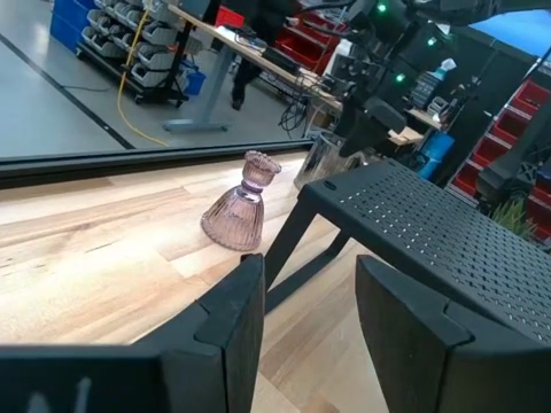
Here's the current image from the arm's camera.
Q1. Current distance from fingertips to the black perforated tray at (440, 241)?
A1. around 17 centimeters

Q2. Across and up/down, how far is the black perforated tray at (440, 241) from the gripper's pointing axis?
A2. 10 centimeters right, then 5 centimeters down

